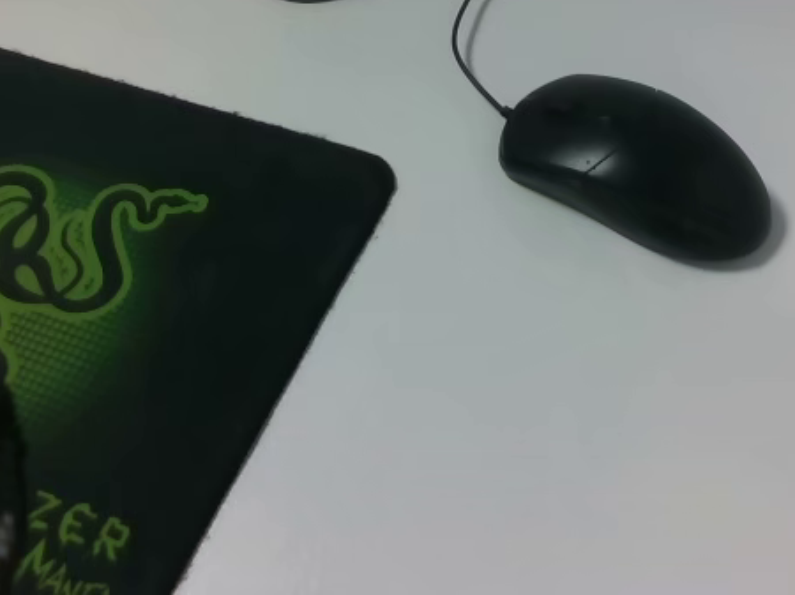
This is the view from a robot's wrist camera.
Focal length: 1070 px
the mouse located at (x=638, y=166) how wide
2.3 inches

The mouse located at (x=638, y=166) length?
4.4 inches

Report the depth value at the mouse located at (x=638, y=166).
16.3 inches

